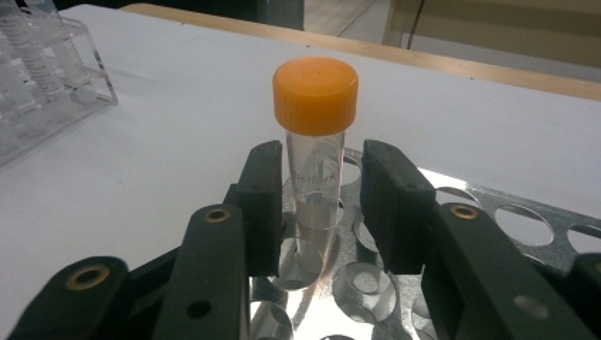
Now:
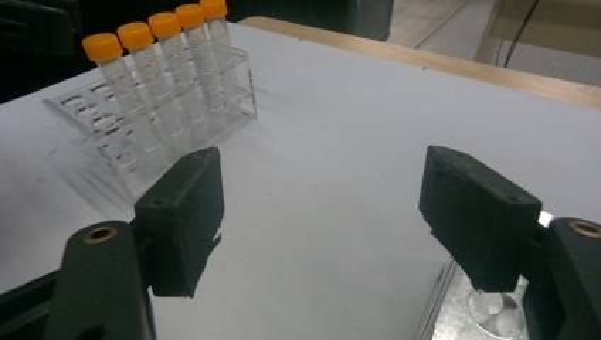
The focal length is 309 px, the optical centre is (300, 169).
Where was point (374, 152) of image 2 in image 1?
[247, 128]
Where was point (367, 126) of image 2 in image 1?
[243, 104]
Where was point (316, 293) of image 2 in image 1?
hidden
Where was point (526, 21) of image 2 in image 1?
[419, 15]
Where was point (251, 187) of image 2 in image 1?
[98, 178]
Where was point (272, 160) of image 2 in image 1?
[129, 147]
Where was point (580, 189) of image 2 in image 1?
[439, 145]
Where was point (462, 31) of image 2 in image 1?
[371, 28]
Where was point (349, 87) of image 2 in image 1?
[228, 67]
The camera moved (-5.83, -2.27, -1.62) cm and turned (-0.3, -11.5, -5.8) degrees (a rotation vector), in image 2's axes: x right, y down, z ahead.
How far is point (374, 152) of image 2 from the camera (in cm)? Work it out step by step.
Match in image 1: (247, 128)
Lens distortion: small
With the camera's turn undone = (247, 128) rotated by (0.3, 11.5, 5.8) degrees = (314, 125)
Shift in x = 314 - 374 = -60 px
Pixels from centre = 314 - 300 = 14 px
Depth = (focal length * move right - pixels from centre * move ahead) / shift = (309 * (-5.83) - 14 * (-1.62)) / (-60) = (-1801.47 - (-22.68)) / (-60) = -1778.79 / (-60) = 29.6 cm
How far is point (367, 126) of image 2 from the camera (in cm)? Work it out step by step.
Match in image 1: (243, 104)
Lens distortion: small
With the camera's turn undone = (243, 104) rotated by (0.3, 11.5, 5.8) degrees = (312, 101)
Shift in x = 312 - 367 = -55 px
Pixels from centre = 312 - 300 = 12 px
Depth = (focal length * move right - pixels from centre * move ahead) / shift = (309 * (-5.83) - 12 * (-1.62)) / (-55) = (-1801.47 - (-19.44)) / (-55) = -1782.03 / (-55) = 32.4 cm
